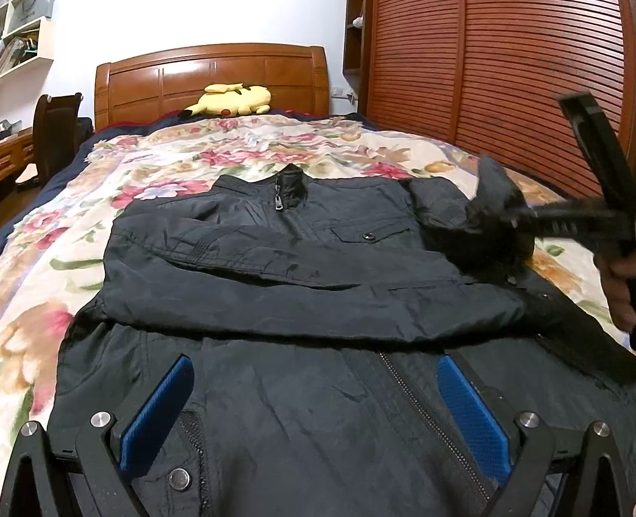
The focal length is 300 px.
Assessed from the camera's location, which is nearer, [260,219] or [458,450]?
[458,450]

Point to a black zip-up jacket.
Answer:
(303, 288)

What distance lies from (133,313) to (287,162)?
0.61 m

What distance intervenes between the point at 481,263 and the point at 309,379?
23.0 cm

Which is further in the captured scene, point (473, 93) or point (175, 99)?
point (175, 99)

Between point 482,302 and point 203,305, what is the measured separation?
24.2 cm

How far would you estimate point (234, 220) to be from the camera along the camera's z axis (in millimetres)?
412

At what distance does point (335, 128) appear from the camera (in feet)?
4.19

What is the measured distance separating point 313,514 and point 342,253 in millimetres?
259

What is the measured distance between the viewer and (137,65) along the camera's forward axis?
1211 millimetres

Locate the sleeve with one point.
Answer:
[448, 211]

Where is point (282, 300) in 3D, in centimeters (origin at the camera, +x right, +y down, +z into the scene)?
(-3.0, 3.6, 25.2)

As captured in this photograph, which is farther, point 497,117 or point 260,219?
point 497,117

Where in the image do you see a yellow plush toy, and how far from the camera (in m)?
[233,101], 1.363 m

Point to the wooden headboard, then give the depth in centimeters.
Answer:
(211, 76), 141.2 centimeters

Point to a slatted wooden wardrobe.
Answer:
[515,47]

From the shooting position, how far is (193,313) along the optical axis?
0.753 ft

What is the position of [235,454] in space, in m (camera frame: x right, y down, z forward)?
(-0.047, 0.111, 0.139)

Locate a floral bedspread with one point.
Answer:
(8,337)

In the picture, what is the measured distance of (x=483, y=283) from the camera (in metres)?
0.26

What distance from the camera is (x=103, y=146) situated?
1056 mm

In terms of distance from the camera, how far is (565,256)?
386 mm

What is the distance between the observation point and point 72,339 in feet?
0.62
